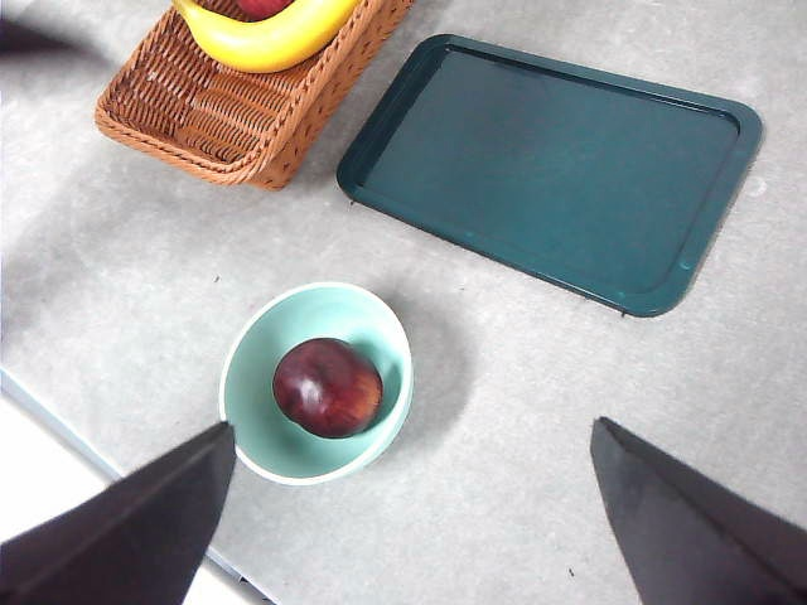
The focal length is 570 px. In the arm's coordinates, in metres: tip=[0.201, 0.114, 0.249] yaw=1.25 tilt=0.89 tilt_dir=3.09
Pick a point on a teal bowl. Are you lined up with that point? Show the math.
Teal bowl: pixel (272, 446)
Spot straight below the gripper: (540, 534)
Offset right in the image ≈ -0.152 m
Offset up in the image ≈ 0.049 m
Image right, in the arm's axes = (cos(yaw), sin(yaw)) = (cos(1.25), sin(1.25)) = (0.315, 0.949)
Image up, in the arm's axes = (-sin(yaw), cos(yaw)) = (-0.949, 0.315)
Move = offset right × image right + offset up × image up = -0.152 × (0.315, 0.949) + 0.049 × (-0.949, 0.315) = (-0.094, -0.129) m
New position = tip + move = (0.201, 0.114) + (-0.094, -0.129) = (0.107, -0.015) m
Distance to move = √((-0.094)² + (-0.129)²) = 0.160 m
Lined up (within 0.02 m)? 0.160 ≥ 0.02, so no
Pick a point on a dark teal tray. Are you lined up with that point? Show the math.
Dark teal tray: pixel (589, 179)
Spot straight below the gripper: (540, 534)
Offset right in the image ≈ 0.056 m
Offset up in the image ≈ 0.221 m
Image right, in the arm's axes = (cos(yaw), sin(yaw)) = (cos(1.25), sin(1.25)) = (0.315, 0.949)
Image up, in the arm's axes = (-sin(yaw), cos(yaw)) = (-0.949, 0.315)
Move = offset right × image right + offset up × image up = 0.056 × (0.315, 0.949) + 0.221 × (-0.949, 0.315) = (-0.192, 0.123) m
New position = tip + move = (0.201, 0.114) + (-0.192, 0.123) = (0.009, 0.237) m
Distance to move = √((-0.192)² + 0.123²) = 0.228 m
Lined up (within 0.02 m)? 0.228 ≥ 0.02, so no
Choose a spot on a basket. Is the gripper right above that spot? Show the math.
Basket: pixel (231, 126)
Spot straight below the gripper: (540, 534)
Offset right in the image ≈ -0.229 m
Offset up in the image ≈ 0.332 m
Image right, in the arm's axes = (cos(yaw), sin(yaw)) = (cos(1.25), sin(1.25)) = (0.315, 0.949)
Image up, in the arm's axes = (-sin(yaw), cos(yaw)) = (-0.949, 0.315)
Move = offset right × image right + offset up × image up = -0.229 × (0.315, 0.949) + 0.332 × (-0.949, 0.315) = (-0.387, -0.113) m
New position = tip + move = (0.201, 0.114) + (-0.387, -0.113) = (-0.186, 0.001) m
Distance to move = √((-0.387)² + (-0.113)²) = 0.403 m
Lined up (within 0.02 m)? 0.403 ≥ 0.02, so no
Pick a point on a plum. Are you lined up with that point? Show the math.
Plum: pixel (325, 385)
Spot straight below the gripper: (540, 534)
Offset right in the image ≈ -0.106 m
Offset up in the image ≈ 0.076 m
Image right, in the arm's axes = (cos(yaw), sin(yaw)) = (cos(1.25), sin(1.25)) = (0.315, 0.949)
Image up, in the arm's axes = (-sin(yaw), cos(yaw)) = (-0.949, 0.315)
Move = offset right × image right + offset up × image up = -0.106 × (0.315, 0.949) + 0.076 × (-0.949, 0.315) = (-0.106, -0.077) m
New position = tip + move = (0.201, 0.114) + (-0.106, -0.077) = (0.095, 0.037) m
Distance to move = √((-0.106)² + (-0.077)²) = 0.131 m
Lined up (within 0.02 m)? 0.131 ≥ 0.02, so no
